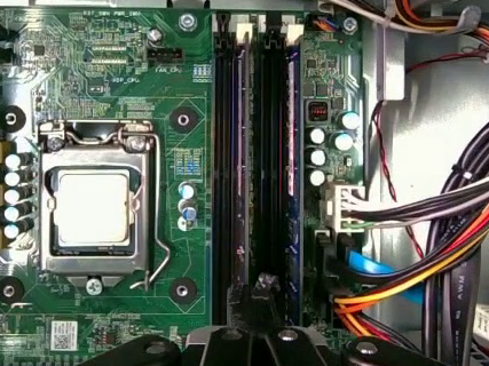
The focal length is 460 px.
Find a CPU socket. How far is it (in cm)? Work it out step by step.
Pixel: (99, 193)
Opposite edges: (99, 121), (99, 276)
Span in pixels = 276 − 121 = 155 px
True span ≈ 6.6 cm
Distance from the camera = focal length × true span ÷ span in pixels = 460 × 6.6 ÷ 155 = 19.6 cm
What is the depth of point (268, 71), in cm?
19.4
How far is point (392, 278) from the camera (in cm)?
15.9
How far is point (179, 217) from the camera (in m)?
0.20
